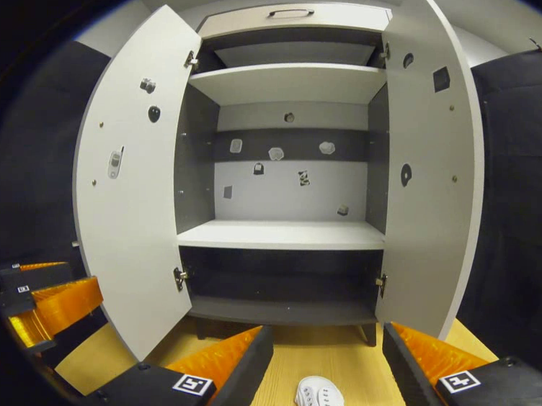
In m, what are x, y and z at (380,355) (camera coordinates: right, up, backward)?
(0.246, -0.424, -0.395)

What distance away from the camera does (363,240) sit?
0.44 m

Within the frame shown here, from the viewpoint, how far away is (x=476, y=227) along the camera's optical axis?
160 mm

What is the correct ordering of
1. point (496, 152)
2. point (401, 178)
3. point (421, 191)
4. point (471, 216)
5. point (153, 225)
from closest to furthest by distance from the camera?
point (471, 216) < point (421, 191) < point (401, 178) < point (153, 225) < point (496, 152)

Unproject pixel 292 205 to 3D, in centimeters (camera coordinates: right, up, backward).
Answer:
(6.6, -0.9, -71.7)

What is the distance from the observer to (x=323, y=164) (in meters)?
0.69

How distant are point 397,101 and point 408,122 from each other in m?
0.08

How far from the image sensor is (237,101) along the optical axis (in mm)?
695

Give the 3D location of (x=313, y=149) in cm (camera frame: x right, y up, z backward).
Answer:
(12.7, 19.1, -69.1)

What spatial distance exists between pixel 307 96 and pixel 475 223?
62.5 centimetres

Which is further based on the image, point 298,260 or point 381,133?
point 298,260

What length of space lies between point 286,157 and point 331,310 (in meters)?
0.52

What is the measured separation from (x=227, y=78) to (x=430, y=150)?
20.22 inches

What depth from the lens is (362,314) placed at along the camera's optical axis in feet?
1.41

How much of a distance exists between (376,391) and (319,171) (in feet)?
2.27

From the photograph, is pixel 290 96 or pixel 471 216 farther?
pixel 290 96

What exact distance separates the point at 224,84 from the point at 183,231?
0.45m

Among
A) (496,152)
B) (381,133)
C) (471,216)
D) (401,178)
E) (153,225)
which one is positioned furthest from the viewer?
(496,152)

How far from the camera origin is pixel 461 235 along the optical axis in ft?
0.57

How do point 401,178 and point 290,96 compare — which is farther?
point 290,96

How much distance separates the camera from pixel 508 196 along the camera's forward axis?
0.54m

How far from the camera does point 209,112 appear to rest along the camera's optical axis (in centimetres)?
65.8

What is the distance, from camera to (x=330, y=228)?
1.893 feet
